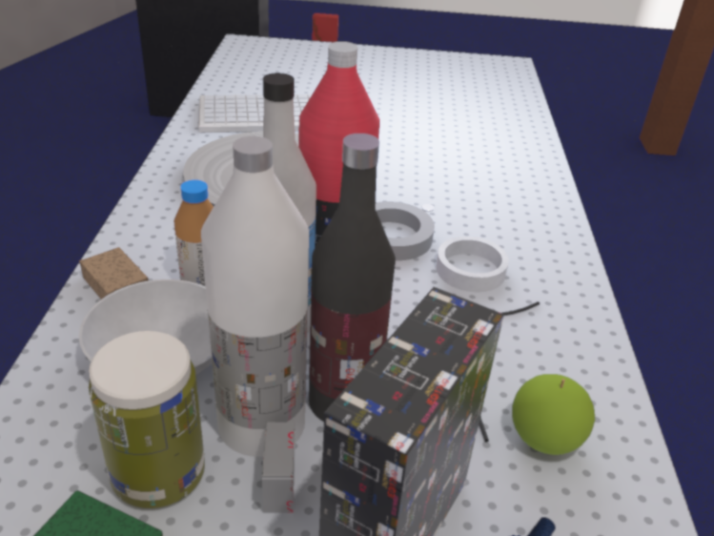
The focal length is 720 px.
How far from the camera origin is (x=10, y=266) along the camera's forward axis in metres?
2.447

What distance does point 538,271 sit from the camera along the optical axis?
0.972m

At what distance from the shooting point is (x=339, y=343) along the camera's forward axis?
2.189 ft

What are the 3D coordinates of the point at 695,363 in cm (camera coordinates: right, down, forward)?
(105.1, 29.8, 224.9)

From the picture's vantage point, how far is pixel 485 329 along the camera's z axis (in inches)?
21.40

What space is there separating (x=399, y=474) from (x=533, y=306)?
0.493 m

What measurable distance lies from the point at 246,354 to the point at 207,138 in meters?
0.696

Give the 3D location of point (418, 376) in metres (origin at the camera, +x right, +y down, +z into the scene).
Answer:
(0.042, 0.075, 0.500)

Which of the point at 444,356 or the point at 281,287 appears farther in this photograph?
the point at 281,287

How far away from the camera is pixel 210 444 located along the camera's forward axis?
70.7 cm

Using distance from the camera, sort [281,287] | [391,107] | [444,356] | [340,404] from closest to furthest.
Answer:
[340,404], [444,356], [281,287], [391,107]

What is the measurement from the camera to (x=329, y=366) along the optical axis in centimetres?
68.9

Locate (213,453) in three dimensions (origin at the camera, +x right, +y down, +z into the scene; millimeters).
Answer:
(-139, 179, 698)

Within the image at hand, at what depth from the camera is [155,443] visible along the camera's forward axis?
1.940ft

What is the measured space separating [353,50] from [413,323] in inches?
12.62

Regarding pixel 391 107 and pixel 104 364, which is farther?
pixel 391 107

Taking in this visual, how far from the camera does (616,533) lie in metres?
0.652

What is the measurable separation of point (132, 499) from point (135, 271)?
0.322 meters

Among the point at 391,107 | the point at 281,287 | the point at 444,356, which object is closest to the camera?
the point at 444,356

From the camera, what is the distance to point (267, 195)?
0.557 m

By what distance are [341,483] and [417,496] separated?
0.187 feet

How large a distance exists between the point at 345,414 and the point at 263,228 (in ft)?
0.550
